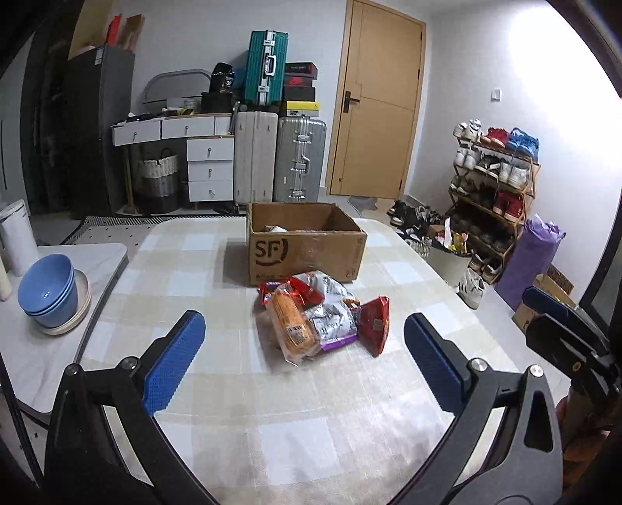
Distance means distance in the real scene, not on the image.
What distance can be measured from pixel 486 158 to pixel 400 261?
6.062ft

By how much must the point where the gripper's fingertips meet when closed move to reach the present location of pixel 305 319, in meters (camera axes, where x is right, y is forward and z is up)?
(-0.001, 0.202, -0.072)

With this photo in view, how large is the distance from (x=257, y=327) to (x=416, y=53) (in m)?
3.69

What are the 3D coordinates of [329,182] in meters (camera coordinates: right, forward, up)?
(0.278, 2.885, 0.770)

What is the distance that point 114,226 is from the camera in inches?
62.38

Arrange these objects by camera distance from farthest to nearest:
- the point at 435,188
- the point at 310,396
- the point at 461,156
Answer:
the point at 435,188 > the point at 461,156 > the point at 310,396

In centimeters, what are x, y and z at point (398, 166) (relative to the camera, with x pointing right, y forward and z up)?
(127.1, 301.5, 109.3)

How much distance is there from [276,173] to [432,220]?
1663 mm

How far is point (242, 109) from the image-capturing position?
1711 millimetres

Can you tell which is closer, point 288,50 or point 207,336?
point 207,336

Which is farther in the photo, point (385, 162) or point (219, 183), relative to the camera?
point (385, 162)

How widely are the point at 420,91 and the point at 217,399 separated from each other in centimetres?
367.2

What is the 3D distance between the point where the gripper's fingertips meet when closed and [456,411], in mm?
95

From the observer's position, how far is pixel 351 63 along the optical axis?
2.18 metres

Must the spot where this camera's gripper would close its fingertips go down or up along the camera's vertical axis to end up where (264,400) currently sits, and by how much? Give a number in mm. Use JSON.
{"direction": "down", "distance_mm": 165}

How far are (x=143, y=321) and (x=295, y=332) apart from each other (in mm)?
267

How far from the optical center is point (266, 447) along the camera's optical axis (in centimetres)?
20.1

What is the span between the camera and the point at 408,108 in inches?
103.73

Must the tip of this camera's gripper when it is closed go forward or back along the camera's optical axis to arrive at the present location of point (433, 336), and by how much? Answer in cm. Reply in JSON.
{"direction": "back", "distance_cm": 4.9}

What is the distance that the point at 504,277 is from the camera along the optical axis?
1.43 m

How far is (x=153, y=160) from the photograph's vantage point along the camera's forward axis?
5.350ft

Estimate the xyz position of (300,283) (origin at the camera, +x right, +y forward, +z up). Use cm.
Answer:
(-1.1, 42.2, -6.8)

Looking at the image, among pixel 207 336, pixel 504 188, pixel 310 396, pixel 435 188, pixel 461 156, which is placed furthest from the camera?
pixel 435 188

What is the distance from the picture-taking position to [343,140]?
265.6 cm

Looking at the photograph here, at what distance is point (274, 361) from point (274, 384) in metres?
0.04

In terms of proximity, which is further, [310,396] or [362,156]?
[362,156]

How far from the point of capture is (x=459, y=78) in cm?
190.4
